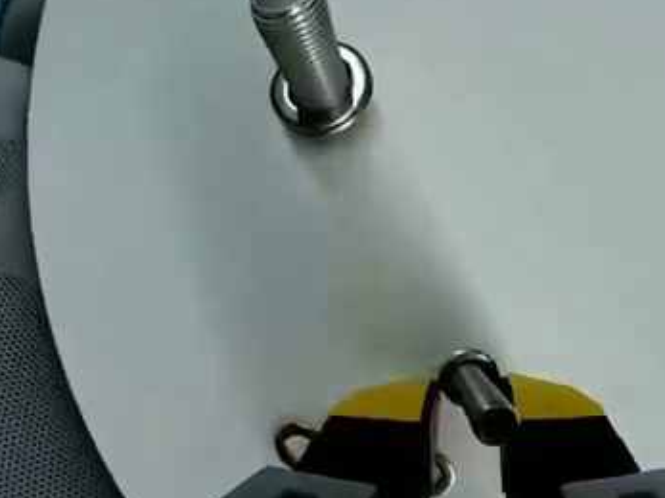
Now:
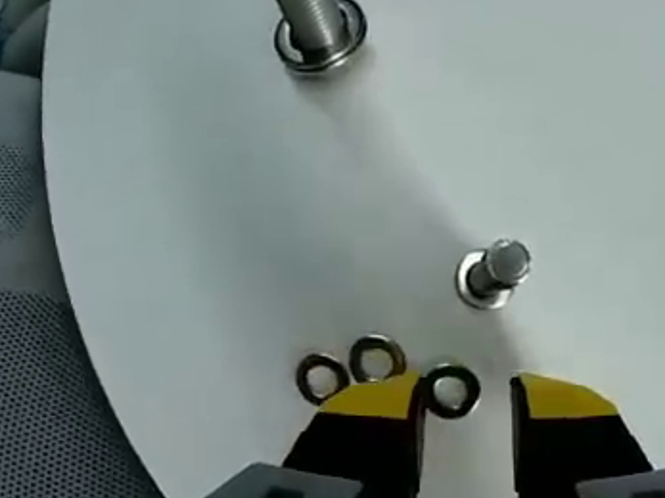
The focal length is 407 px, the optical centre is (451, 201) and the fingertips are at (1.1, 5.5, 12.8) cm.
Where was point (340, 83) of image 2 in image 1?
[341, 144]
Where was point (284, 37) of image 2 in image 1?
[281, 91]
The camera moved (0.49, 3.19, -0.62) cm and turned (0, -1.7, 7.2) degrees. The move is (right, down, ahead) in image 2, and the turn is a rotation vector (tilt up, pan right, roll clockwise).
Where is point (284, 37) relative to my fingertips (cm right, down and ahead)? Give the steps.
Match in image 1: (281, 91)
Lens distortion: too large to triangulate
Depth ~ 14.5 cm
Right of the camera ~ -6.7 cm
Down from the camera ~ -6.7 cm
Offset = (right, down, depth) - fingertips = (-6.7, -6.7, 14.5) - (1.1, 5.5, 12.8) = (-7.8, -12.2, 1.7) cm
Between the fingers? no
